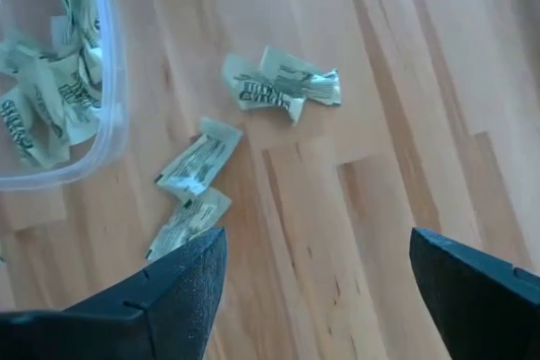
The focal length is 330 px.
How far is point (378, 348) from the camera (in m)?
0.222
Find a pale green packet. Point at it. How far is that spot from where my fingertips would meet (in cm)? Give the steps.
Where the fingertips would meet: at (322, 239), depth ≈ 10.9 cm
Pale green packet: at (186, 177), depth ≈ 21.0 cm
Forward = object depth - fingertip depth = 21.0 - 10.9 = 10.1 cm
Right of the fingertips ≈ -7.7 cm
Down from the fingertips ≈ -2.2 cm
Total distance = sqrt(forward^2 + right^2 + down^2) = sqrt(10.1^2 + (-7.7)^2 + (-2.2)^2) = 12.9 cm
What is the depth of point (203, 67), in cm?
22.1
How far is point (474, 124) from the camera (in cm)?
23.4
